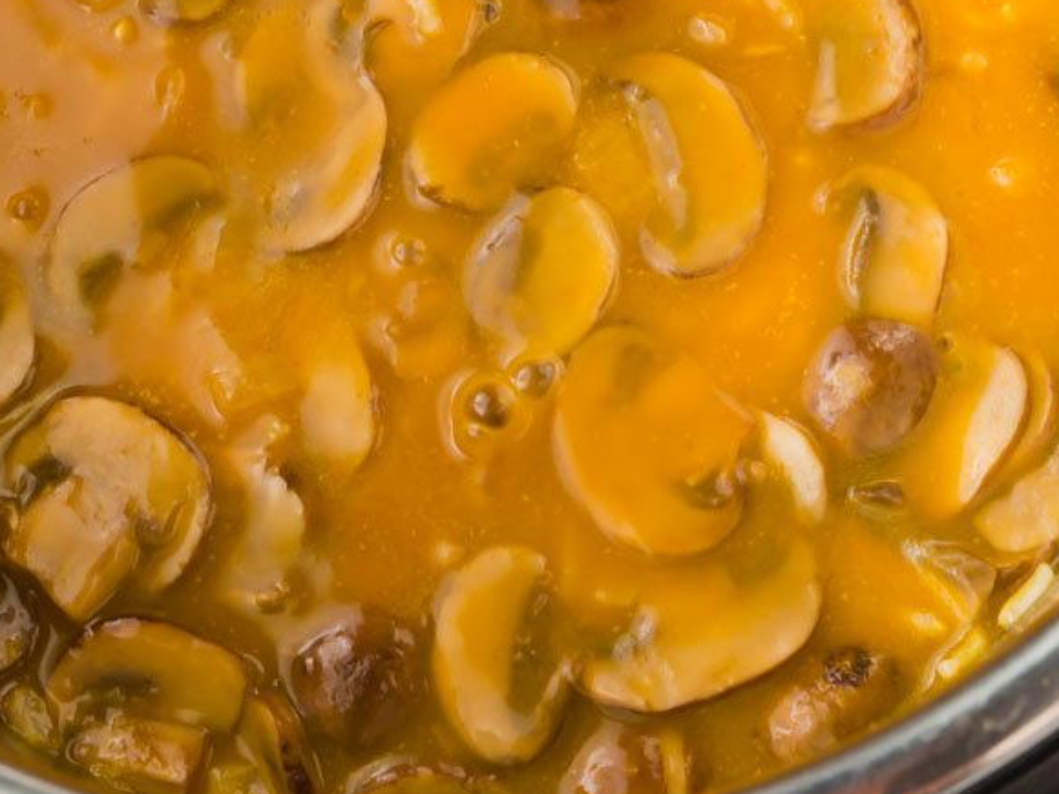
> distance camera the mushroom seen at 705,636
Approx. 48.6 cm
> Let me know the length of the mushroom seen at 705,636.
Approx. 3.2 cm
